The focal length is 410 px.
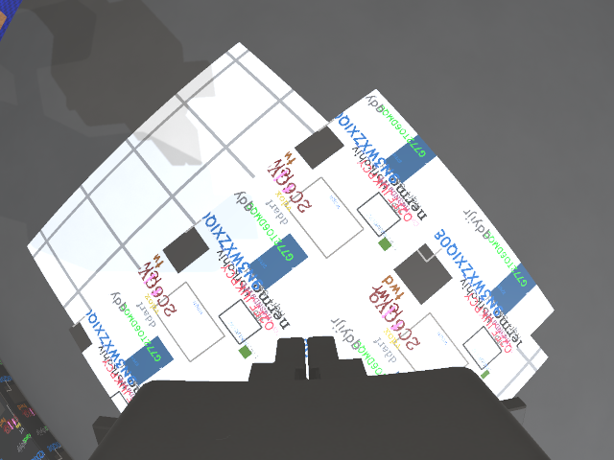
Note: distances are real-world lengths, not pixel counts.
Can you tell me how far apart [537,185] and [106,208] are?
0.325m

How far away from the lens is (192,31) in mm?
304

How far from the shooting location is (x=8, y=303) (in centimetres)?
27.5

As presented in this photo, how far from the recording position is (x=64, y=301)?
273 millimetres

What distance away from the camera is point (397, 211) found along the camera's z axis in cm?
27.1

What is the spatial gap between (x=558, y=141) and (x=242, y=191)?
9.76 inches

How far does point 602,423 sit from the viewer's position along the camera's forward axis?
237mm

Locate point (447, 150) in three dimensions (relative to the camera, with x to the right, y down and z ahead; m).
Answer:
(0.101, -0.057, 0.276)

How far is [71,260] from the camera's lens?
0.910ft

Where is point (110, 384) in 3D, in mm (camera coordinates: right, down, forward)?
(-145, 115, 261)

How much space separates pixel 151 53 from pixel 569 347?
40.5 cm

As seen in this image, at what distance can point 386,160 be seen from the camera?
277 millimetres

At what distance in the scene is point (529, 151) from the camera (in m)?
0.273

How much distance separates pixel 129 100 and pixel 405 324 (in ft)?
0.889

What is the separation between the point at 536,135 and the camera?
0.275 meters

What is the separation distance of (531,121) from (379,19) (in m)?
0.147

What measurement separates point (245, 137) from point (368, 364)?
0.590ft

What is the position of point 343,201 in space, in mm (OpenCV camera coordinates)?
(25, -19, 274)
